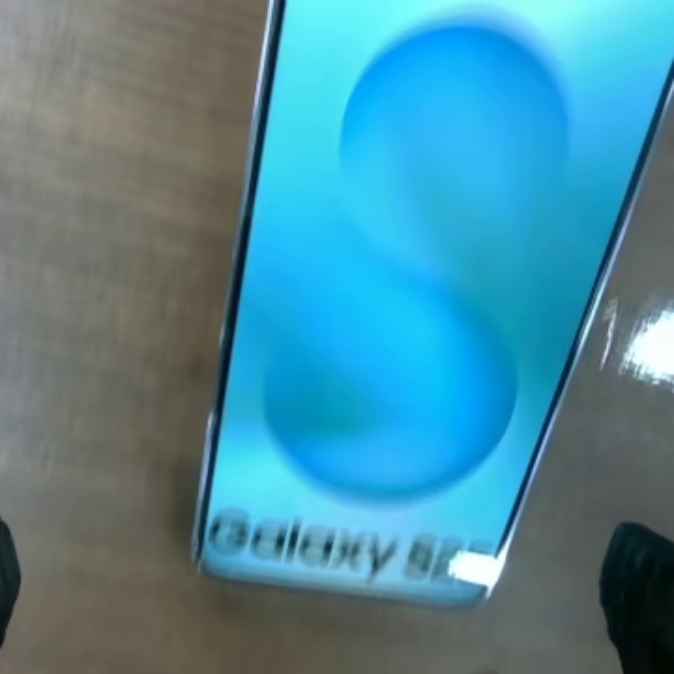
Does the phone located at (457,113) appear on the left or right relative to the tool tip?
I'd say right.
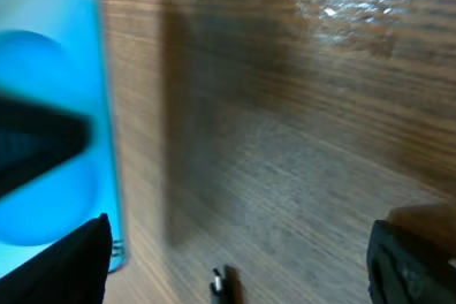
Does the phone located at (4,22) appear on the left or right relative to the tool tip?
I'd say left.
